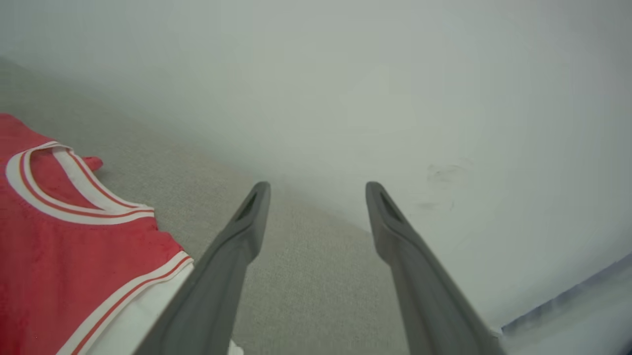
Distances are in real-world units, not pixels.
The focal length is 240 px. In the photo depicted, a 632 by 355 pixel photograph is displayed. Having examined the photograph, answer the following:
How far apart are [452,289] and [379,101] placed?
1.576 ft

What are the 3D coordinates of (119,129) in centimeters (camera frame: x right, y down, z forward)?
(-31.5, -7.4, 37.9)

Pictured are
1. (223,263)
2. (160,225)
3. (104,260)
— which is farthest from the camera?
(160,225)

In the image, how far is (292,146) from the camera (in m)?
0.578

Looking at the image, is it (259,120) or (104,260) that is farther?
(259,120)

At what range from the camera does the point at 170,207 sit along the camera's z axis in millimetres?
300

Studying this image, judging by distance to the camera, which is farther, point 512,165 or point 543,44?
point 512,165

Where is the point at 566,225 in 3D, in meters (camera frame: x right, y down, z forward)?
(0.612, 0.123, 0.556)

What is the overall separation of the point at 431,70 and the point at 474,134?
16.4cm

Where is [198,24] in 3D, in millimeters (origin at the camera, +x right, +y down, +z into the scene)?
(-237, -307, 480)

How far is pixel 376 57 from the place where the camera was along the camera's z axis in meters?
0.457

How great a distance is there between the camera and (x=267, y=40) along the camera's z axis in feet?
1.557

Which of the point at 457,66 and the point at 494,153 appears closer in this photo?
the point at 457,66

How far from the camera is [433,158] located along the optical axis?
1.751 feet

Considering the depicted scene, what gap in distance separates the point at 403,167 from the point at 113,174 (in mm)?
529

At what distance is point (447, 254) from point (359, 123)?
1.481ft

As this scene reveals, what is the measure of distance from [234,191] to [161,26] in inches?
16.06

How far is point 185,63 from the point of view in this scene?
52.3 cm

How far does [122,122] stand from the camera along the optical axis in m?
0.399

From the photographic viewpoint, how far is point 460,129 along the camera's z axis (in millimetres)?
493

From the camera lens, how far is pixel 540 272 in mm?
641

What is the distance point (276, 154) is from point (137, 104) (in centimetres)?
37.4

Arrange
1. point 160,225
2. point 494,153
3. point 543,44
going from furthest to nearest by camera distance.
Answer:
point 494,153
point 543,44
point 160,225
